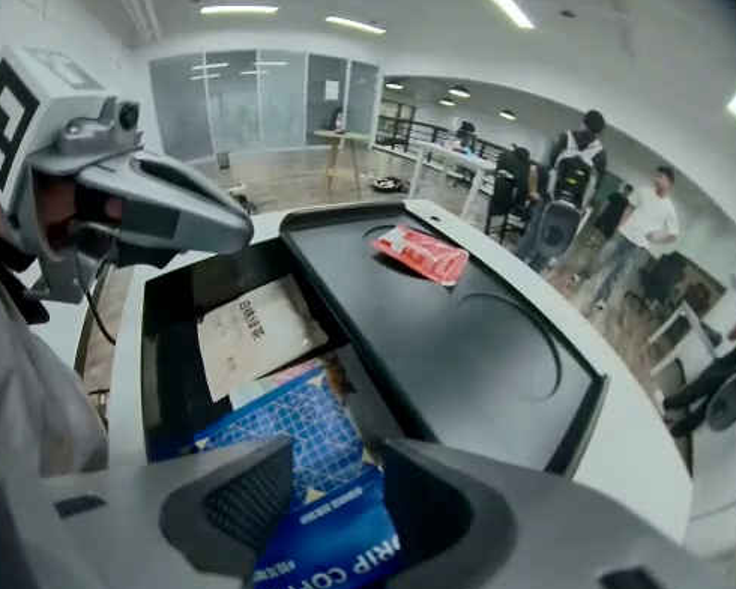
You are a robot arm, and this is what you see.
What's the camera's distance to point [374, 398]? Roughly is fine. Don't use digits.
Fourteen centimetres.

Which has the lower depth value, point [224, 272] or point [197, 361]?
Point [197, 361].

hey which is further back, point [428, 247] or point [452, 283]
Point [428, 247].

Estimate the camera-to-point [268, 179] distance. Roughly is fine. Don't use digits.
Two hundred eighty-five centimetres.

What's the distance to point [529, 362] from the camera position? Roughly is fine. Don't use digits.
Twelve centimetres.

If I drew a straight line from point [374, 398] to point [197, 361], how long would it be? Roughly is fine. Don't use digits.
Fourteen centimetres.

